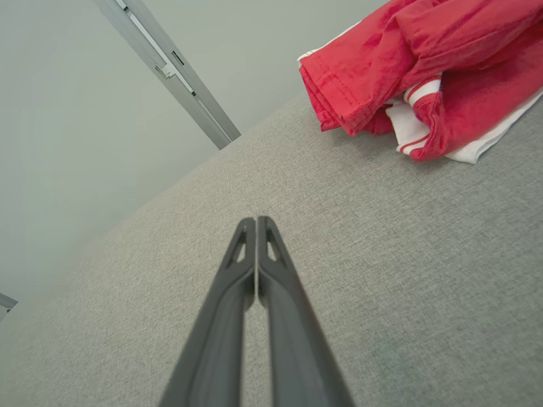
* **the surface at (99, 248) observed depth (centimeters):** 44.2
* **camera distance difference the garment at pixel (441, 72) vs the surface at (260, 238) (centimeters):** 10.0
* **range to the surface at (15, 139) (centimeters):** 63.9
